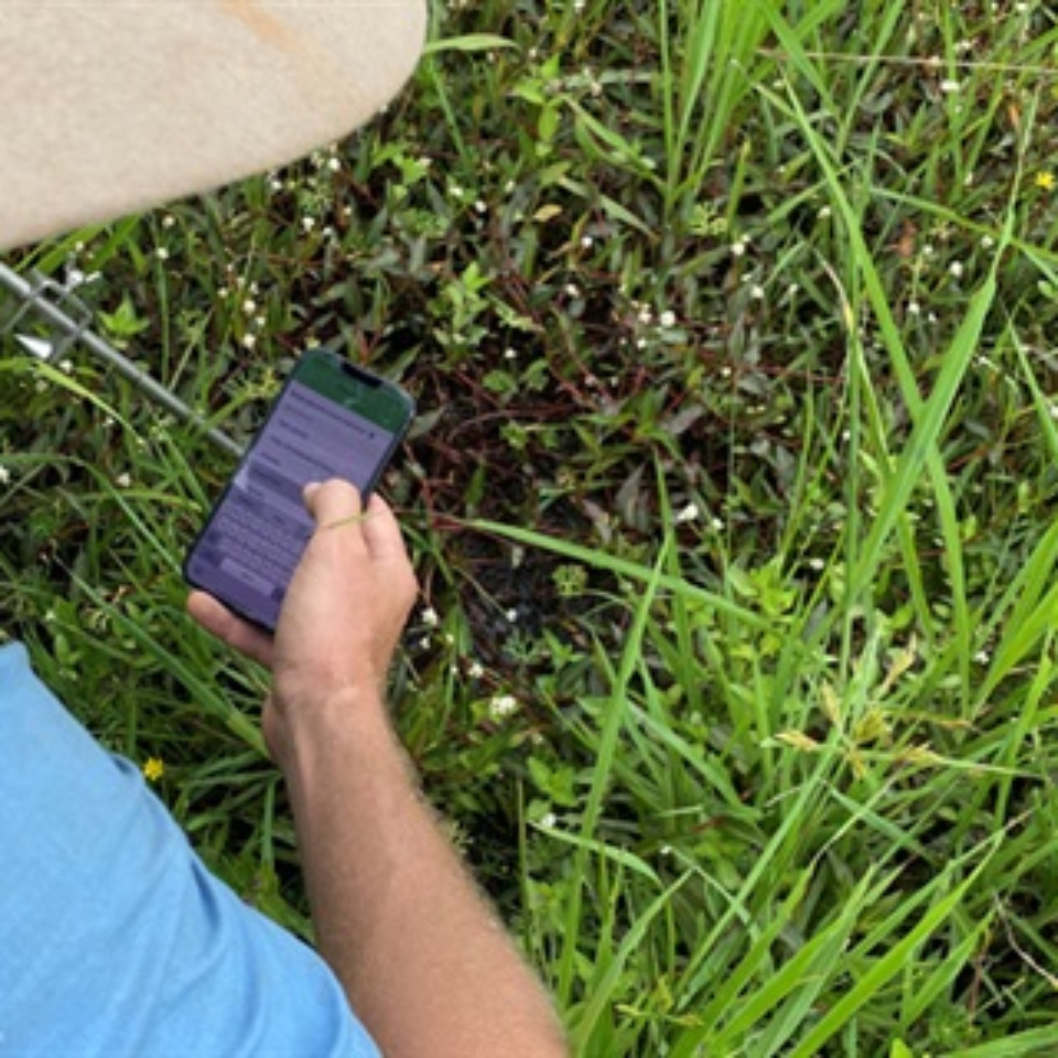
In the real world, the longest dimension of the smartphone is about 0.14 metres.
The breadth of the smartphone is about 0.06 metres.
